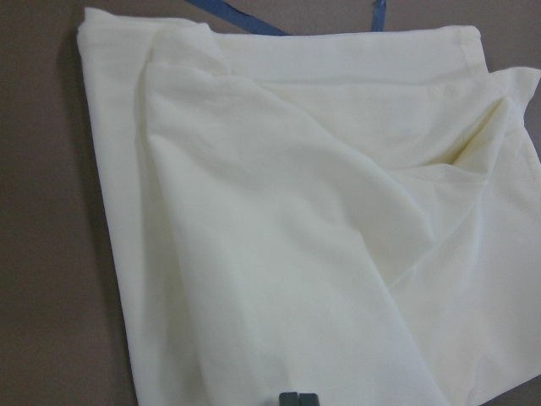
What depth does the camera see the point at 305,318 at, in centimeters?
~17.9 cm.

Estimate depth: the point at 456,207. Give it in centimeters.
~26.3 cm.

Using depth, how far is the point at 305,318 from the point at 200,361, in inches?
~1.9 in.

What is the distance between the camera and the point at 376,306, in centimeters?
~20.1 cm.

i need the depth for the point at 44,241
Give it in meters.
~0.169 m.

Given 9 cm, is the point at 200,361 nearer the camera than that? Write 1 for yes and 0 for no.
0

